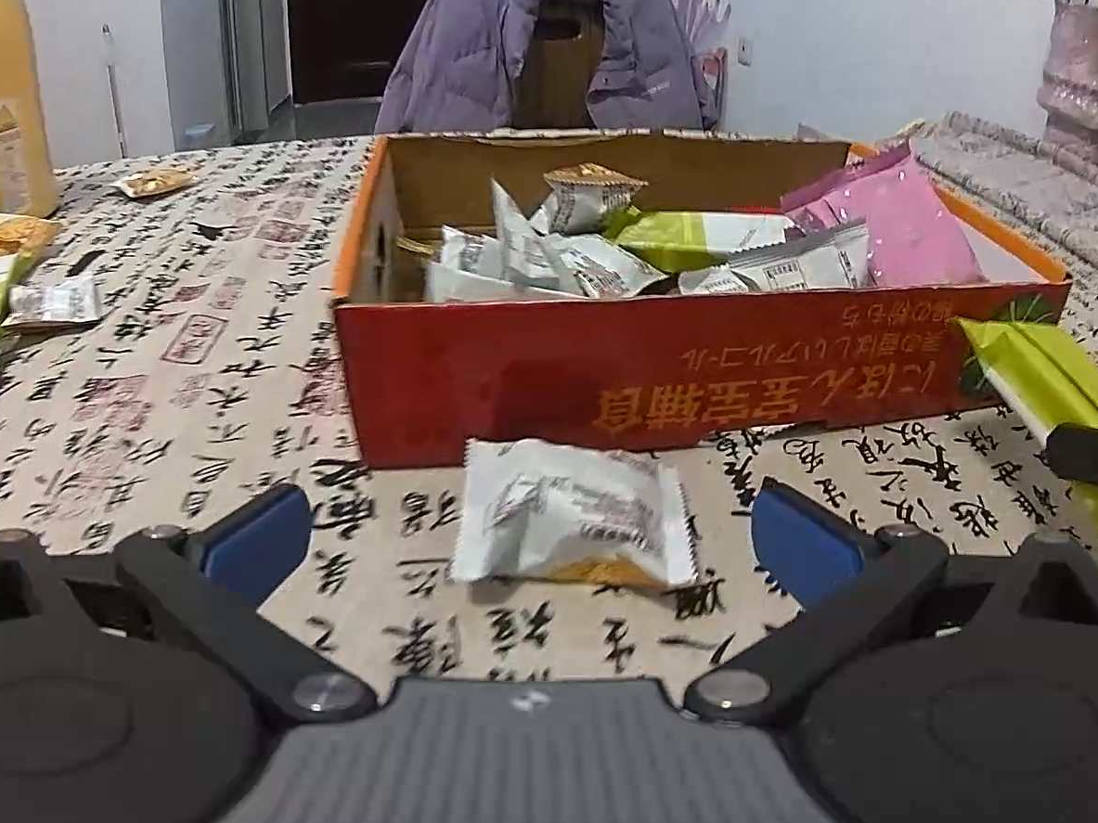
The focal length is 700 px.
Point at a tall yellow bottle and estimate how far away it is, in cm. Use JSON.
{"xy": [5, 176], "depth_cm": 44.3}
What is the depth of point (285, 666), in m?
0.062
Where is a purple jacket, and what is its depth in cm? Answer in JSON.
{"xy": [453, 80], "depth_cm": 117.7}
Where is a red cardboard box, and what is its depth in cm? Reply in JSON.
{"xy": [649, 373], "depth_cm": 24.3}
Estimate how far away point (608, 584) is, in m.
0.207
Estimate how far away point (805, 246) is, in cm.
25.6
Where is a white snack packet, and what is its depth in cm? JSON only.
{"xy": [546, 511], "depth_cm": 19.9}
